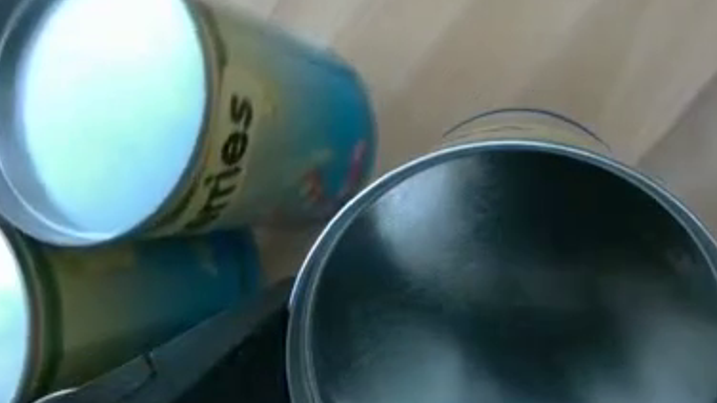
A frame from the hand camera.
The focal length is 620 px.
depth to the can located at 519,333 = 89 mm
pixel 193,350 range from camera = 79 mm
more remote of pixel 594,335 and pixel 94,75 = Pixel 94,75
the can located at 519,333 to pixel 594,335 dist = 11 mm
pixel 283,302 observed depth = 96 mm
